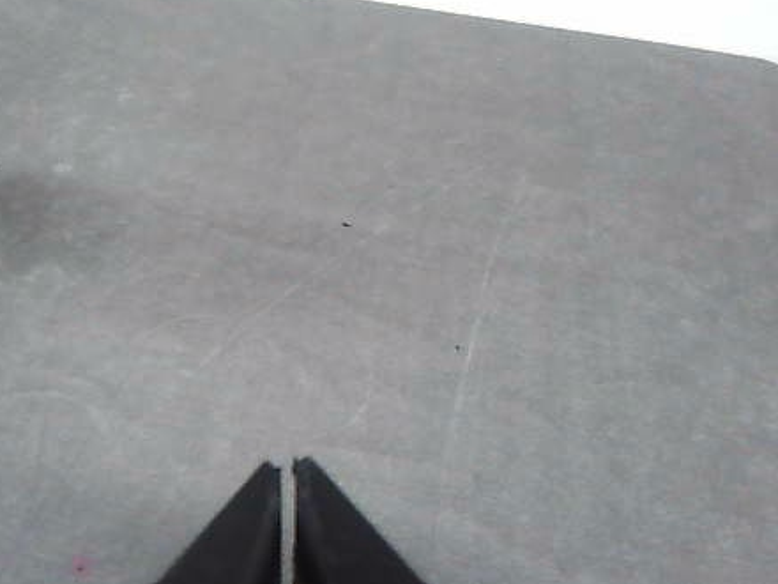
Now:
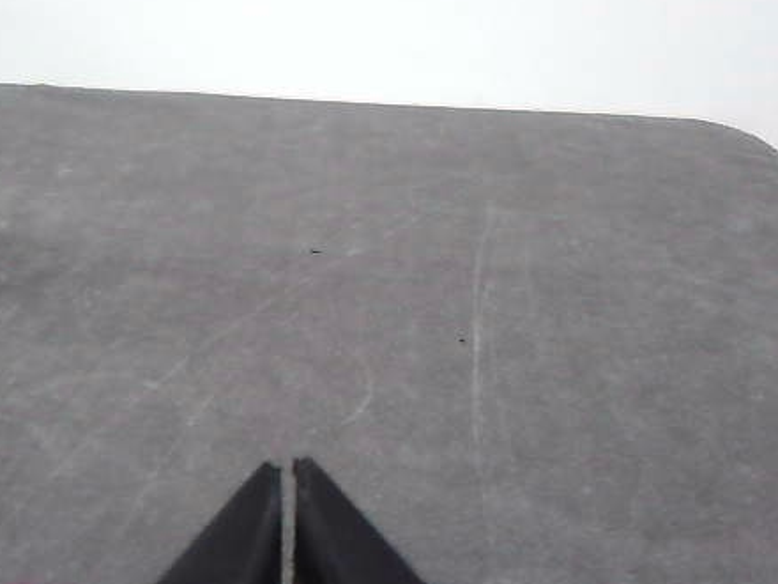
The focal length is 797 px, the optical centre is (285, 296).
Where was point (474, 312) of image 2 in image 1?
[476, 314]
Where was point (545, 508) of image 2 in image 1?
[486, 532]
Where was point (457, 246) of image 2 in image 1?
[478, 229]
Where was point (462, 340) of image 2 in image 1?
[458, 347]
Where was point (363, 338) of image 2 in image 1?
[372, 337]
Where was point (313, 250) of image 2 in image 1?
[344, 223]
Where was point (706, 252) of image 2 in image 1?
[712, 256]
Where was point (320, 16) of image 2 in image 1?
out of view
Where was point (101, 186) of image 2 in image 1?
[158, 120]
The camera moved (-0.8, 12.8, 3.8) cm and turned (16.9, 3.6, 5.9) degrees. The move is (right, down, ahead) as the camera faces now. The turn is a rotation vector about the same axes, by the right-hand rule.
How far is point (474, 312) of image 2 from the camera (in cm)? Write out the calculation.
Match in image 1: (476, 314)
Lens distortion: small
Without the rotation = (476, 314) rotated by (-16.9, -3.6, -5.9) degrees = (445, 537)
Shift in y = 537 - 312 = 225 px
Pixels from centre = 537 - 296 = 241 px
Depth = (focal length · move down - pixels from centre · move ahead) / shift = (797 · 12.8 - 241 · 3.8) / 225 = (10201.6 - 915.8) / 225 = 9285.8 / 225 = 41.3 cm
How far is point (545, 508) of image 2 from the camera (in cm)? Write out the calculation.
Match in image 1: (486, 532)
Lens distortion: small
Without the rotation = (486, 532) rotated by (-16.9, -3.6, -5.9) degrees = (497, 790)
Shift in y = 790 - 508 = 282 px
Pixels from centre = 790 - 296 = 494 px
Depth = (focal length · move down - pixels from centre · move ahead) / shift = (797 · 12.8 - 494 · 3.8) / 282 = (10201.6 - 1877.2) / 282 = 8324.4 / 282 = 29.5 cm
